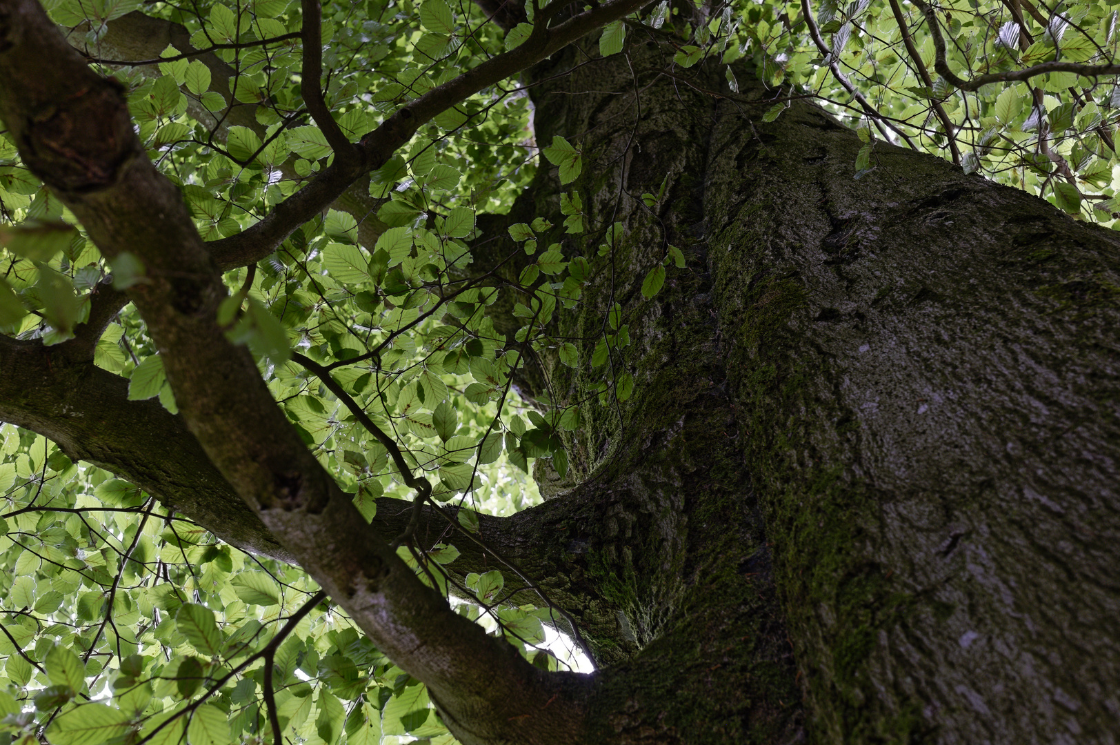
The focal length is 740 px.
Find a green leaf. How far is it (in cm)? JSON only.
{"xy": [57, 301], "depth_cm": 60.9}
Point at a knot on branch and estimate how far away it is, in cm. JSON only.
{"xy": [81, 139], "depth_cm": 58.8}
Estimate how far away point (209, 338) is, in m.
0.650
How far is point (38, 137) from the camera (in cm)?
57.9
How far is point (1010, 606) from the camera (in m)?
0.625
